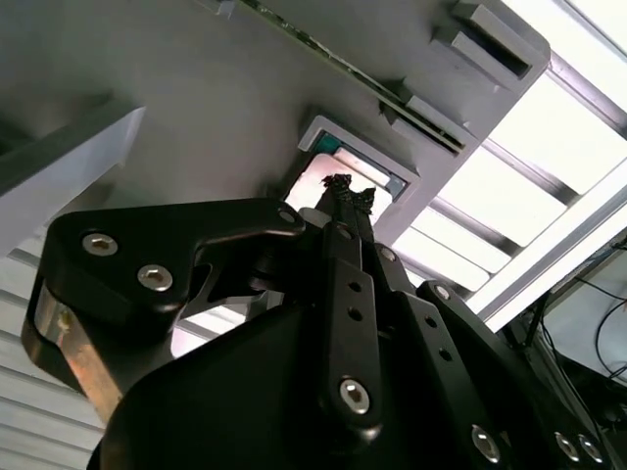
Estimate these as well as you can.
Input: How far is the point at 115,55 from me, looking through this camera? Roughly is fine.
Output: 0.17 m
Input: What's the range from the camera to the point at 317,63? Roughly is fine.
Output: 0.17 m
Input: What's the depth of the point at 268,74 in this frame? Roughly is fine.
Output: 0.17 m
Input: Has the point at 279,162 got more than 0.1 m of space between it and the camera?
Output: Yes
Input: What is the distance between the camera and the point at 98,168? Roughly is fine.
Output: 0.17 m
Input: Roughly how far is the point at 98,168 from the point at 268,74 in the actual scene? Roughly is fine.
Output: 0.08 m
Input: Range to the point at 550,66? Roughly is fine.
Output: 0.17 m
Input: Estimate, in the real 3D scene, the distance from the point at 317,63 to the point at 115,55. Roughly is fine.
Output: 0.09 m
